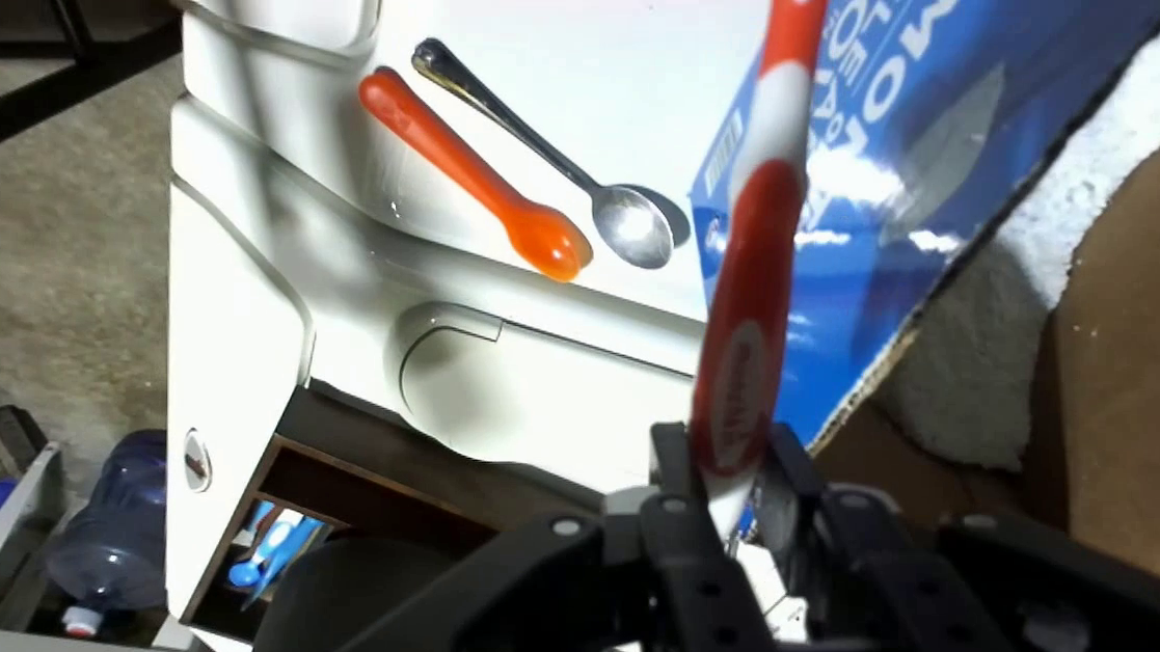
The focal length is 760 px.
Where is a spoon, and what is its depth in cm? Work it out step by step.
Pixel: (547, 240)
Edges: (361, 82), (580, 267)
Size in pixels = √((580 − 361)² + (267 − 82)²) = 287 px
True size ≈ 15.8 cm
Depth = focal length × true size / size in pixels = 760 × 15.8 / 287 = 41.8 cm
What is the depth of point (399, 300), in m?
0.499
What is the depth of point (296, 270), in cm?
51.2
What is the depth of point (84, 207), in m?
1.445
